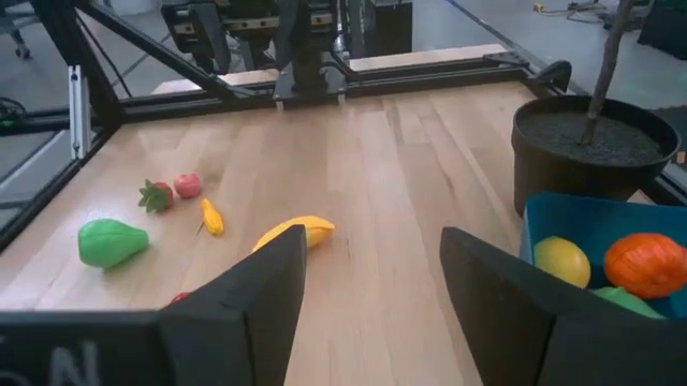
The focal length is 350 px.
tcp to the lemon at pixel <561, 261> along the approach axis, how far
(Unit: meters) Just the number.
0.13
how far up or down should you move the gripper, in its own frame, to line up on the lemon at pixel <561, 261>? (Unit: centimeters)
down: 9
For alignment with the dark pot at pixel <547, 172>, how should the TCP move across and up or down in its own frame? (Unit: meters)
right: 0.16 and down: 0.03
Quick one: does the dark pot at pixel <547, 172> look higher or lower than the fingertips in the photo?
higher
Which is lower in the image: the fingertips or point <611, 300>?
point <611, 300>
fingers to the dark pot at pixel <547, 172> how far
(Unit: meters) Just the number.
0.24
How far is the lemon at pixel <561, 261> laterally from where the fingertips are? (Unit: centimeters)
right: 16
